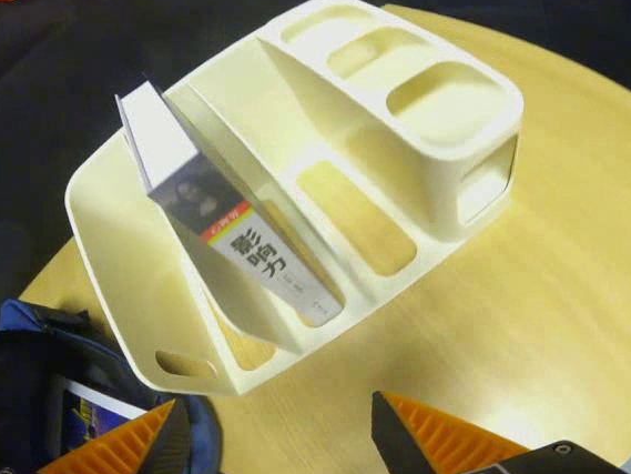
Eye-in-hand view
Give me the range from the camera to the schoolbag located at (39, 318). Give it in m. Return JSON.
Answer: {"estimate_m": 0.318}
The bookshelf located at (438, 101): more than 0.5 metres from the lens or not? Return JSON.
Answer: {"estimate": false}
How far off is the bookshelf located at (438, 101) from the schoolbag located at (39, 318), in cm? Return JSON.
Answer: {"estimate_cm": 47.2}
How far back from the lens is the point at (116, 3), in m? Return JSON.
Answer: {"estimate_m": 0.303}
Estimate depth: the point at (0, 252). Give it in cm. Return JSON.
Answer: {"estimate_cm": 45.8}
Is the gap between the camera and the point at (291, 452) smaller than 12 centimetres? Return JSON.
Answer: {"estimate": false}
